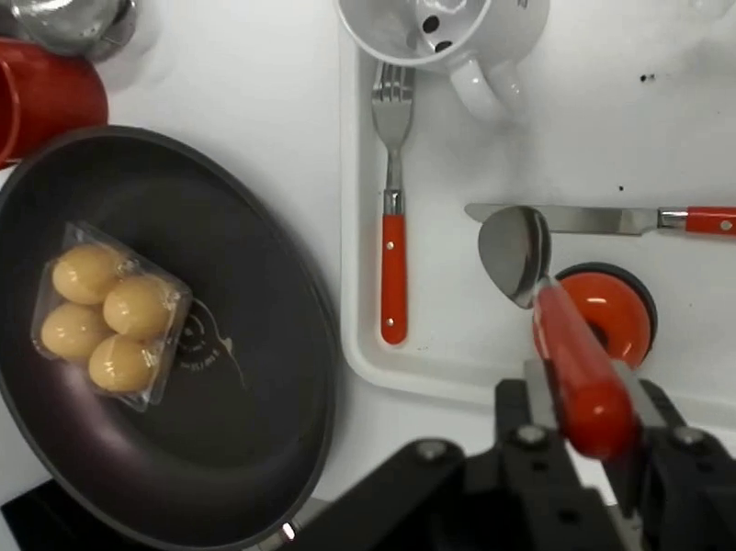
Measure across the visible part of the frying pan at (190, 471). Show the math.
Physical span ≈ 30.9 cm
Edges: (22, 164), (293, 513)
Apparent span = √((293 − 22)² + (513 − 164)²) = 442 px
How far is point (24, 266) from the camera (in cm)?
52.3
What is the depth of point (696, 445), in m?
0.126
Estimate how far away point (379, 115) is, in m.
0.419
